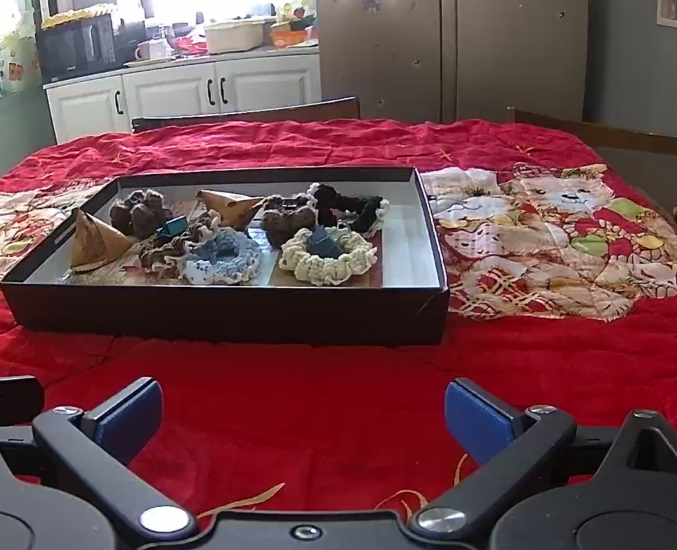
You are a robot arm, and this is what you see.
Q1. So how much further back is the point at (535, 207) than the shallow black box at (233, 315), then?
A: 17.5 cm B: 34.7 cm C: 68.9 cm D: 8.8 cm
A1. A

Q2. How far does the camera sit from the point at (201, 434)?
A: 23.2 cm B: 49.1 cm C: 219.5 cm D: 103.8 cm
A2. A

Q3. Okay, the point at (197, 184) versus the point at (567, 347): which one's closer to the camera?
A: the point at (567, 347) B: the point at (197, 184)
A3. A

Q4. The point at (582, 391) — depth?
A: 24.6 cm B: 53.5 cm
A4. A

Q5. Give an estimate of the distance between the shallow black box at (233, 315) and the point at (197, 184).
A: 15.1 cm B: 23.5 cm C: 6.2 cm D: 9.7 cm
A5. B

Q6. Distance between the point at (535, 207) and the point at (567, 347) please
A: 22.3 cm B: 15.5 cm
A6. A

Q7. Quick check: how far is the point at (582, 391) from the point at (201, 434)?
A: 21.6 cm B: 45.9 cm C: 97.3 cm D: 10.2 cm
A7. A

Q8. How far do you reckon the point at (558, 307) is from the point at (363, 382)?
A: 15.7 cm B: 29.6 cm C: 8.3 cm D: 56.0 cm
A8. A

